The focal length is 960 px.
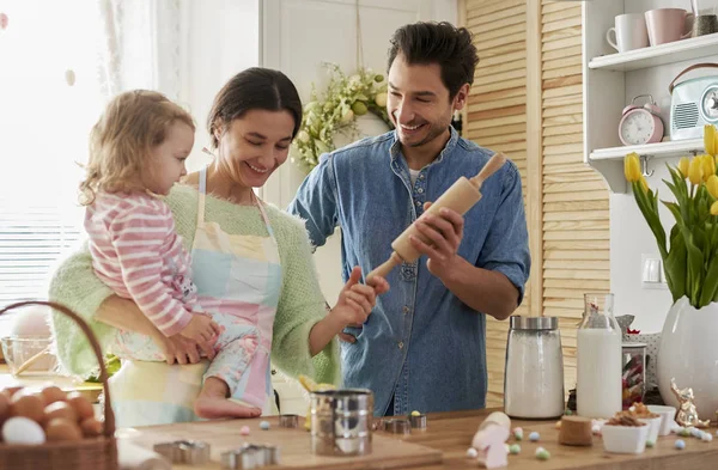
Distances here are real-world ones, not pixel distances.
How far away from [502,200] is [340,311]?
60 cm

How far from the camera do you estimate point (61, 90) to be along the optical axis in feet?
14.0

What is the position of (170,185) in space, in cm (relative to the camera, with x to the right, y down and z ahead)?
(-37, -10, 188)

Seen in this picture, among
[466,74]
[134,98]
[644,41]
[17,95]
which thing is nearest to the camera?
[134,98]

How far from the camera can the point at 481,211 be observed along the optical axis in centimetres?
235

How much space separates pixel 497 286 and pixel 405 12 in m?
2.83

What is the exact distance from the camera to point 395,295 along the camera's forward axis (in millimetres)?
2336

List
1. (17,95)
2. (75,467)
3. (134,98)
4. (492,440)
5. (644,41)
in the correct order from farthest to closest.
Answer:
(17,95), (644,41), (134,98), (492,440), (75,467)

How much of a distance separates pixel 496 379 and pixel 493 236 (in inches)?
90.1

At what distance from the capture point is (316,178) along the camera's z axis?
2529mm

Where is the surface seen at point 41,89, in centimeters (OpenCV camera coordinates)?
(-141, -65, 425)

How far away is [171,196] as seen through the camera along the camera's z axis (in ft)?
6.49

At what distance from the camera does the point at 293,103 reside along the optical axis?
6.57 feet

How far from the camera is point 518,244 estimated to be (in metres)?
2.34

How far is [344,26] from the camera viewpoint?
454 cm

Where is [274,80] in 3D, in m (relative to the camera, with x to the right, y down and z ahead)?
(-0.18, -0.32, 2.00)

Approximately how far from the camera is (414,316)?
91.9 inches

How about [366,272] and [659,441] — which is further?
[366,272]

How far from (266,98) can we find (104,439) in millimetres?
967

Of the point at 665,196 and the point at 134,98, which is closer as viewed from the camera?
the point at 134,98

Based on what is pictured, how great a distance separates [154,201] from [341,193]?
2.29ft

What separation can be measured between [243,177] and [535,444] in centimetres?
80

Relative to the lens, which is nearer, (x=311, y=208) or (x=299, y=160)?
(x=311, y=208)
